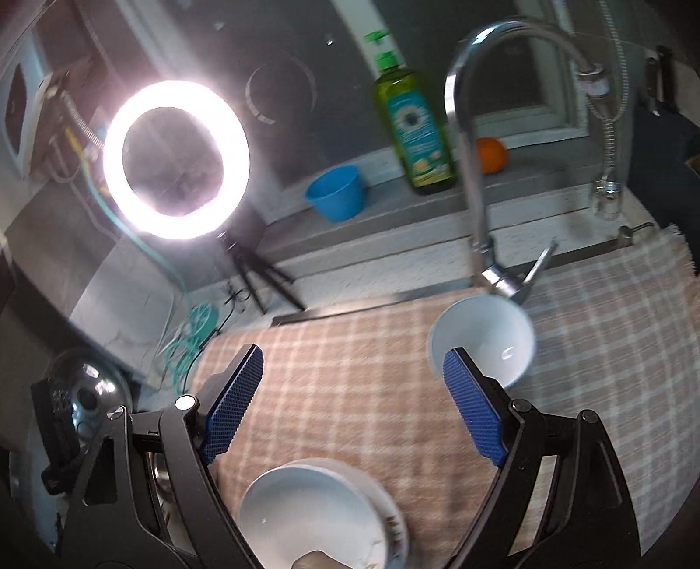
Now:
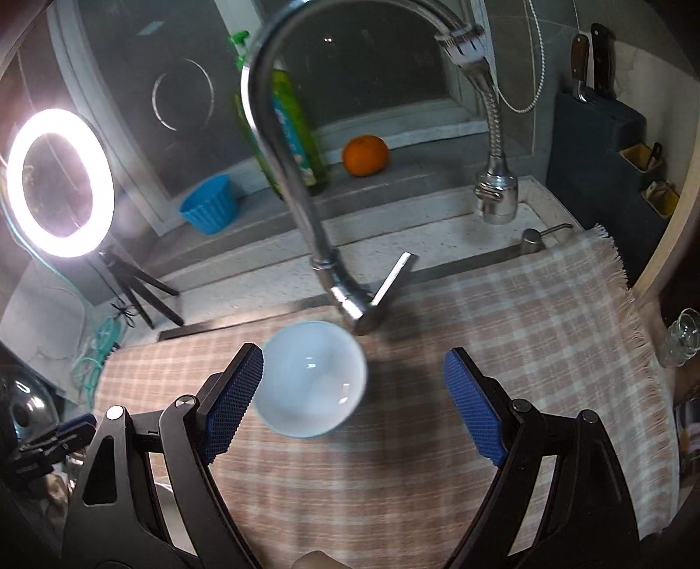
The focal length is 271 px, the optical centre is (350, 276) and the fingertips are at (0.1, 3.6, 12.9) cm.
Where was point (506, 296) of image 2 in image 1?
[611, 281]
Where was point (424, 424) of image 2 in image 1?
[562, 384]
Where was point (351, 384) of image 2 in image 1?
[519, 351]
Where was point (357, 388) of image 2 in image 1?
[527, 354]
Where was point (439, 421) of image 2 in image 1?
[573, 381]
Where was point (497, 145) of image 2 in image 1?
[610, 157]
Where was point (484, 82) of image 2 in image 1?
[605, 109]
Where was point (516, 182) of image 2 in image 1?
[621, 186]
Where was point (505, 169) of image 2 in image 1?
[614, 175]
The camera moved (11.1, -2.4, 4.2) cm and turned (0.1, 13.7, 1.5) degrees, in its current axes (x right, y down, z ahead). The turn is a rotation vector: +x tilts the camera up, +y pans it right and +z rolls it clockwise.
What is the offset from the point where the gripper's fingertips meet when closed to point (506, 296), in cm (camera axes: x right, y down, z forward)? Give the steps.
Match in image 1: (611, 281)
Lens distortion: too large to triangulate
Estimated depth ≈ 27.2 cm
Right of the camera ≈ 17.8 cm
Down from the camera ≈ 2.2 cm
From the fingertips = (right, down, depth) − fingertips = (17.8, 2.2, 27.2) − (0.1, 3.6, 12.9) = (17.7, -1.4, 14.3) cm
Between the fingers? no
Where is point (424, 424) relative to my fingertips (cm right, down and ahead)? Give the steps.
Match in image 1: (562, 384)
Lens distortion: too large to triangulate
Estimated depth ≈ 21.7 cm
Right of the camera ≈ 6.8 cm
Down from the camera ≈ 13.7 cm
From the fingertips = (right, down, depth) − fingertips = (6.8, 13.7, 21.7) − (0.1, 3.6, 12.9) = (6.7, 10.1, 8.8) cm
Between the fingers? no
